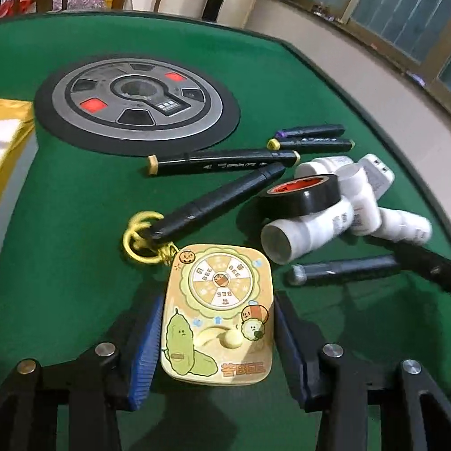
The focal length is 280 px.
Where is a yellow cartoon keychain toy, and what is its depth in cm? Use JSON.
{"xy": [216, 310], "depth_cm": 10.4}
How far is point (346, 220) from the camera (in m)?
0.194
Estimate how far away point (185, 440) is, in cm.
10.5
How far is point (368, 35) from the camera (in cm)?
100.8
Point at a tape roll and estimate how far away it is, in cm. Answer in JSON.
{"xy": [300, 195], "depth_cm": 16.8}
